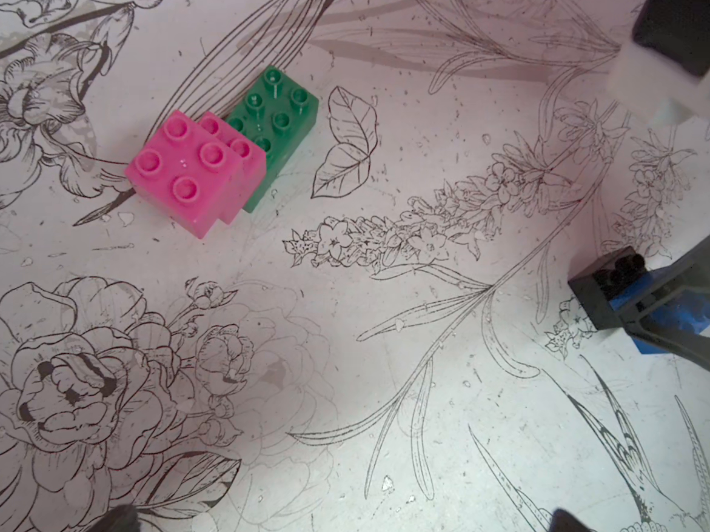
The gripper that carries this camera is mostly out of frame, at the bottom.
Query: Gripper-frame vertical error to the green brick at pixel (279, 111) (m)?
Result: Go 0.075 metres up.
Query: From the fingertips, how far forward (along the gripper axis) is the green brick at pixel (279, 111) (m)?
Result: Around 0.158 metres forward.
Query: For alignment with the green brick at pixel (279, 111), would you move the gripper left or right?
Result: The green brick at pixel (279, 111)? left.
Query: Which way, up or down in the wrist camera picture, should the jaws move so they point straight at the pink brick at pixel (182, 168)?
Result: I'd say up.
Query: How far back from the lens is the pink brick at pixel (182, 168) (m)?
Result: Depth: 0.154 metres.
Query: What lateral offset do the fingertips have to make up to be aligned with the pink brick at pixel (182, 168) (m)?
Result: It comes to 0.060 metres left.
